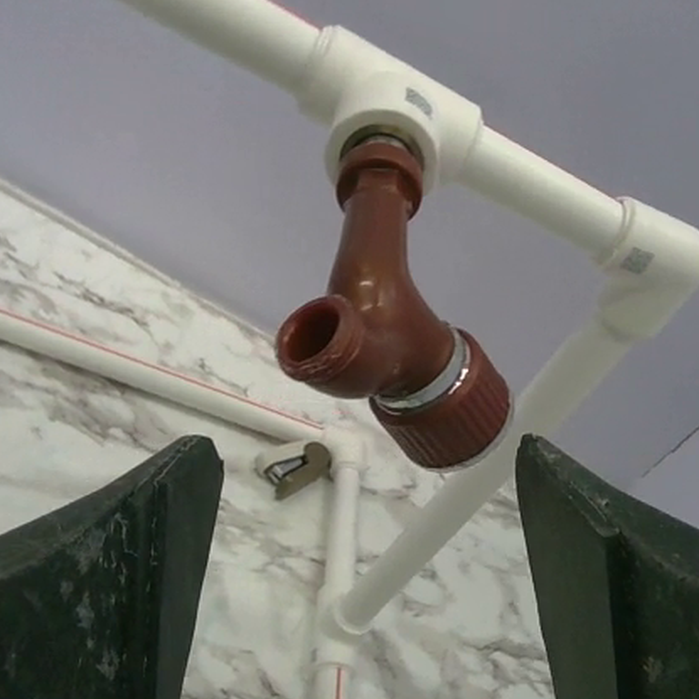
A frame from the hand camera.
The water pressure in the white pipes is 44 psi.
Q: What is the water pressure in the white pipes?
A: The water pressure in the white pipes is 44 psi.
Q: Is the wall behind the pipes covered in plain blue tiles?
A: No, it has a white and grey marbled pattern.
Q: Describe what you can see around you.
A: A reddish-brown plastic faucet hangs from a run of white pipes with thin red stripes, and two dark gripper fingers reach in from the lower corners. Behind them are a white and grey marbled wall and a plain greyish surface. A small beige-grey object sits by a pipe joint on the left.
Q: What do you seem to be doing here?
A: Reaching for the faucet, perhaps to turn its knob.
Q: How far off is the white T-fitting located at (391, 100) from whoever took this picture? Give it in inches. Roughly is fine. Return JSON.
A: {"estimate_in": 8}
